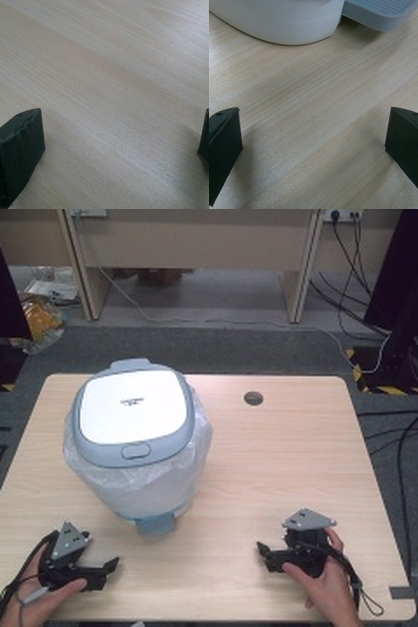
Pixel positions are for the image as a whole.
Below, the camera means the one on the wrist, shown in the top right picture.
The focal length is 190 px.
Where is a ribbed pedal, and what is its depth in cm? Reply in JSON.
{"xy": [380, 13], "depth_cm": 11.2}
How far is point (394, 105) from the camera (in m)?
0.119
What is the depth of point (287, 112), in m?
0.116
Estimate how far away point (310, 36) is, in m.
0.132
